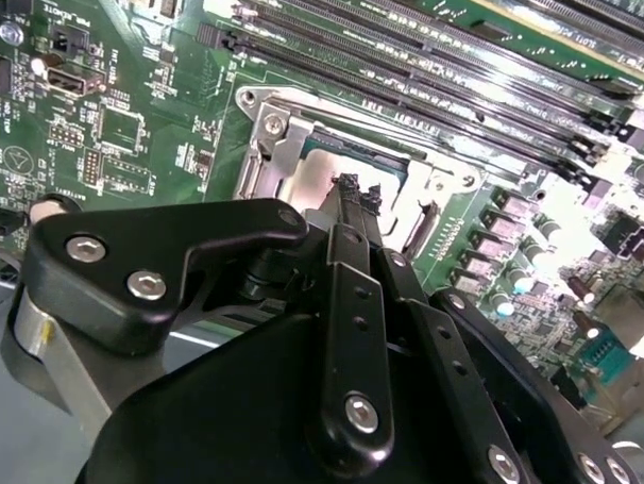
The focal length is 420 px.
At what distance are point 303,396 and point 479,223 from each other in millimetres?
138

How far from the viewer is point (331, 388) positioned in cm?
6.4

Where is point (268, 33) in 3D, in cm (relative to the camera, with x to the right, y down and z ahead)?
(-1.9, -7.3, 14.5)

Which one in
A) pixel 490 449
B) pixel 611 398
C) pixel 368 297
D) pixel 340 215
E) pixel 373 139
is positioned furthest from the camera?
pixel 611 398

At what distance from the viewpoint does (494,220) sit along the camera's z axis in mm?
176

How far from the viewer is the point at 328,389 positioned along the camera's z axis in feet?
0.210

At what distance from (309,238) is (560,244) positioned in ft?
0.420

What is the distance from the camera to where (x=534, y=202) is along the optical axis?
0.584ft

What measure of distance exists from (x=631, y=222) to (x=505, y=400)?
0.408ft

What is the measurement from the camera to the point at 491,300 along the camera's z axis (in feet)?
0.660

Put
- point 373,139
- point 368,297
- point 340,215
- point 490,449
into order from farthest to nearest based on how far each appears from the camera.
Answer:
point 373,139
point 340,215
point 368,297
point 490,449

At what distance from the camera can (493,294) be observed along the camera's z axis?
0.201 metres

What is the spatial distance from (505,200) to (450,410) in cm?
12.2

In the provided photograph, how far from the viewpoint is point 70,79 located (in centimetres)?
14.4

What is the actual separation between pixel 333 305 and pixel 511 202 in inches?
4.66

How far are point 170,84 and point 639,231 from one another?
7.72 inches

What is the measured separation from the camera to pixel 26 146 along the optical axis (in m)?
0.170

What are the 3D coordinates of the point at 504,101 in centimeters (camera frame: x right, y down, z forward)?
(6.8, -5.2, 15.6)

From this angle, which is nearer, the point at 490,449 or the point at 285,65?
the point at 490,449

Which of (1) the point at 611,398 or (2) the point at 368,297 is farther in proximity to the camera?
(1) the point at 611,398

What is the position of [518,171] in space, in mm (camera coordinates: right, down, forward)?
(79, -28, 171)

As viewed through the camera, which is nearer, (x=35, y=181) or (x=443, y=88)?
(x=443, y=88)

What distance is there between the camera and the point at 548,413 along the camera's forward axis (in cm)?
8.9
